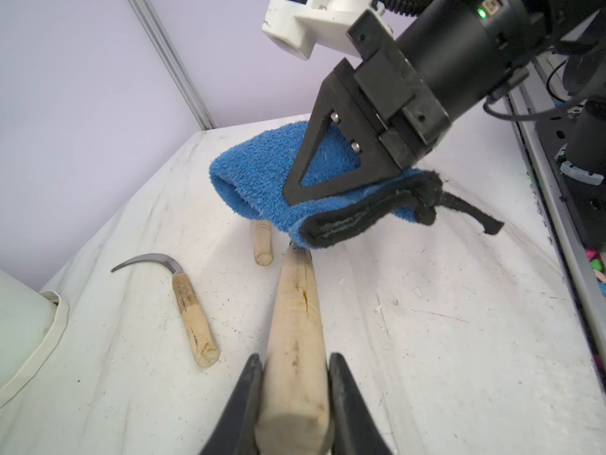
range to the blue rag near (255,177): 190 millimeters
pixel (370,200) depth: 147 millimeters
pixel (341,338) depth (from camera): 237 millimeters
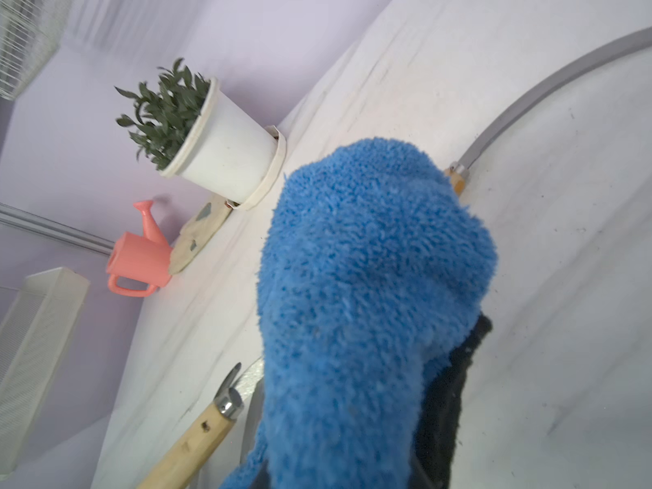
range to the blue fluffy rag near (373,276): 59 millimeters
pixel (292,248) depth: 69 millimeters
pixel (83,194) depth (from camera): 678 millimeters
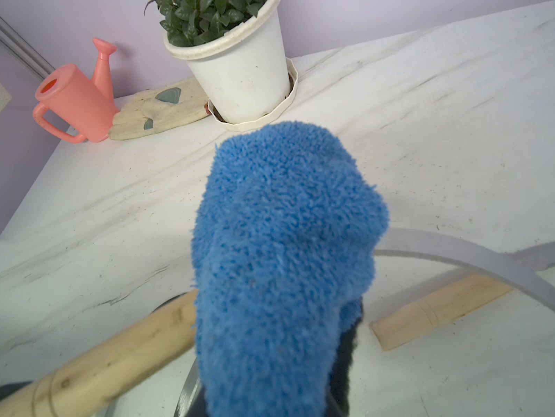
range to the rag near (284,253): 59 millimeters
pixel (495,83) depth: 312 millimeters
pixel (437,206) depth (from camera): 263 millimeters
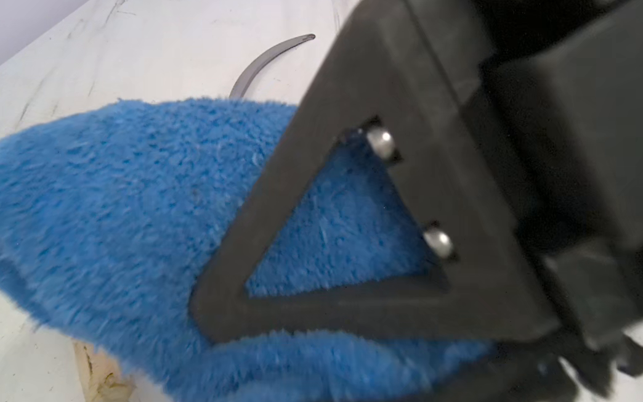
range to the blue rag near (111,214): 100 millimeters
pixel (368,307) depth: 91 millimeters
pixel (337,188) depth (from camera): 96 millimeters
